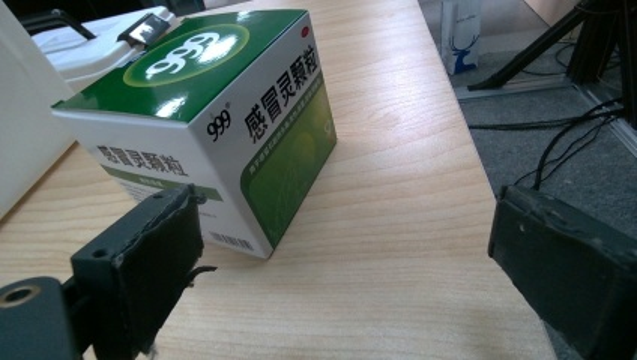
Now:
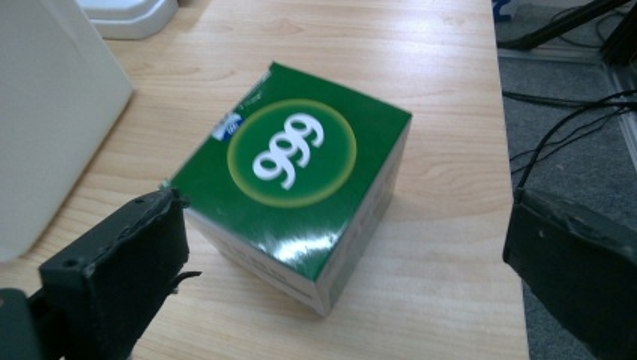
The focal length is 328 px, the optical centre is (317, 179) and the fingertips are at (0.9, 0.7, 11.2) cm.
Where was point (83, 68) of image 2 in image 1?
[31, 88]
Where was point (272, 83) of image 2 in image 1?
[182, 27]
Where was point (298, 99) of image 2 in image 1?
[201, 27]
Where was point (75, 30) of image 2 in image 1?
[23, 54]
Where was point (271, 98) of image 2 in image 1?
[178, 34]
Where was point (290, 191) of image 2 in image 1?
[177, 74]
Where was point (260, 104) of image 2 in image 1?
[167, 39]
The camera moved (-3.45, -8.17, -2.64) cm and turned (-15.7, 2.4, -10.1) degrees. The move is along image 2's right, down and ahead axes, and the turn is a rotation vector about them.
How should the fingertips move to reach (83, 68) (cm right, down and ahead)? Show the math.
In image 1: (31, 88)
Lens distortion: small
Corrected for the turn = (31, 88) rotated by (15.7, -2.4, 10.1) degrees = (-9, -90)
Parallax in y = -90 - 68 = -158 px
Pixels from centre = -90 - 179 = -269 px
Depth = (focal length · move down - pixels from centre · move ahead) / parallax = (328 · (-8.17) - (-269) · (-2.64)) / (-158) = (-2679.76 - 710.16) / (-158) = -3389.92 / (-158) = 21.5 cm
Right of the camera ≈ -15.6 cm
Down from the camera ≈ -7.4 cm
Offset = (right, down, depth) - fingertips = (-15.6, -7.4, 21.5) - (0.9, 0.7, 11.2) = (-16.5, -8.1, 10.3) cm
Between the fingers? no
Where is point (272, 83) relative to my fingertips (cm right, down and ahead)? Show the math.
In image 1: (182, 27)
Lens distortion: small
Corrected for the turn = (182, 27) rotated by (15.7, -2.4, 10.1) degrees = (180, -136)
Parallax in y = -136 - 83 = -219 px
Pixels from centre = -136 - 179 = -315 px
Depth = (focal length · move down - pixels from centre · move ahead) / parallax = (328 · (-8.17) - (-315) · (-2.64)) / (-219) = (-2679.76 - 831.6) / (-219) = -3511.36 / (-219) = 16.0 cm
Right of the camera = (x - centre x) · depth / focal length = (272 - 317) · 16.0 / 328 = -2.2 cm
Down from the camera = (y - centre y) · depth / focal length = (83 - 179) · 16.0 / 328 = -4.7 cm
Offset = (right, down, depth) - fingertips = (-2.2, -4.7, 16.0) - (0.9, 0.7, 11.2) = (-3.1, -5.4, 4.8) cm
Between the fingers? no
